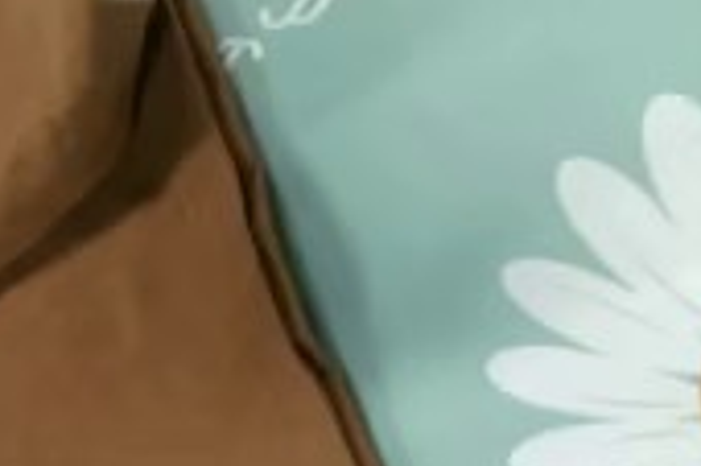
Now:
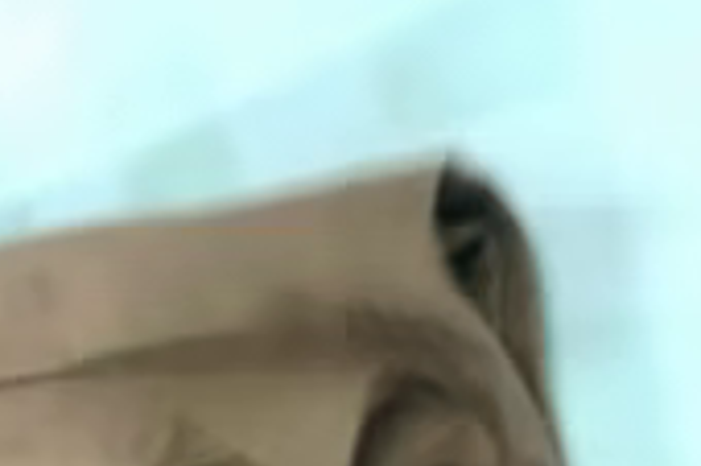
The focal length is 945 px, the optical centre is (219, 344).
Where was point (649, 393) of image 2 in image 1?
out of view
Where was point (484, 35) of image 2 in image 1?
out of view
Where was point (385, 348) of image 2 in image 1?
out of view
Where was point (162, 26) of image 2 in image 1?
out of view
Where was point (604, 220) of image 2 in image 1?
out of view
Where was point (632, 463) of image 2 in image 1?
out of view
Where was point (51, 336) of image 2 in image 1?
out of view
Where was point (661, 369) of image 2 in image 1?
out of view
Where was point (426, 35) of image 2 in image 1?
out of view
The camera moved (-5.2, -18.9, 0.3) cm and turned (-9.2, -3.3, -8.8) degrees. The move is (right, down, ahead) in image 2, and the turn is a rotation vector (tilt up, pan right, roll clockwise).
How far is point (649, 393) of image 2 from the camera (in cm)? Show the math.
Same point in image 1: out of view, so can't triangulate
Depth ≈ 17.0 cm
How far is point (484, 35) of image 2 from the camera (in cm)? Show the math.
Same point in image 1: out of view, so can't triangulate
Depth ≈ 16.6 cm
